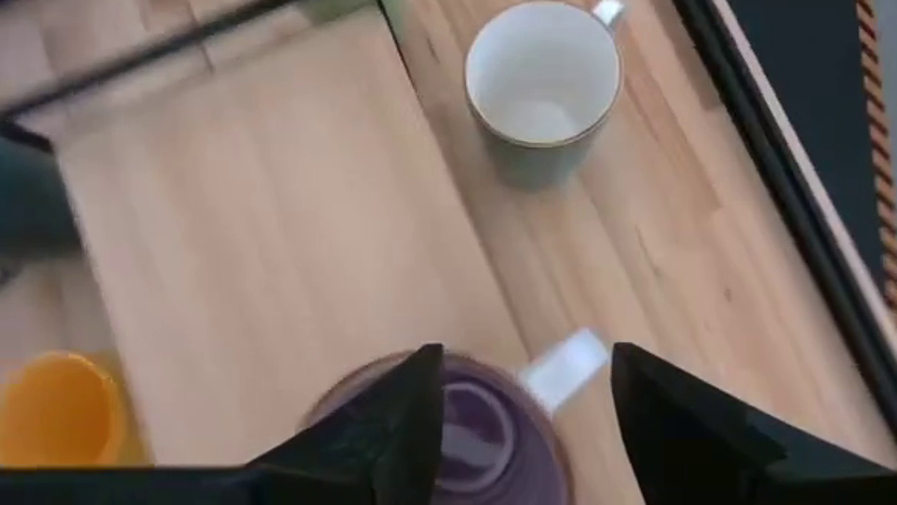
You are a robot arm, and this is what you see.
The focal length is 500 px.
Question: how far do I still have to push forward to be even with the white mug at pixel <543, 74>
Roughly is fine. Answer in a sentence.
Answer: Ignoring sideways offset, the white mug at pixel <543, 74> is ahead of the fingertips along the approach axis by 22 centimetres.

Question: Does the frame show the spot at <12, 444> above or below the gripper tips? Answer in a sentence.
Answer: In the frame, the spot at <12, 444> is below the gripper tips.

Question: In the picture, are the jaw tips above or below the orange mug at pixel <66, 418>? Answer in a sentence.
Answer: The jaw tips appear above the orange mug at pixel <66, 418> in the picture.

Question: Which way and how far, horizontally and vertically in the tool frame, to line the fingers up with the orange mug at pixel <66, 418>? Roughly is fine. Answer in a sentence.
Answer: The sideways and vertical offset from the gripper's axis to the orange mug at pixel <66, 418> is 31 centimetres left and 16 centimetres down.

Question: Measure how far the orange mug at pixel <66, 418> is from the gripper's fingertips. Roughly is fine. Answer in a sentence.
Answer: From the fingertips, the distance to the orange mug at pixel <66, 418> comes to 40 centimetres.

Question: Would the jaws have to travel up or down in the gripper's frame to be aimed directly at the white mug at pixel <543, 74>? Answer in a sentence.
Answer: In the tool frame, the vertical direction toward the white mug at pixel <543, 74> is up.

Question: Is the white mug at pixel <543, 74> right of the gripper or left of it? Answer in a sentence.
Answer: The lateral correction needed for the white mug at pixel <543, 74> is to the right.

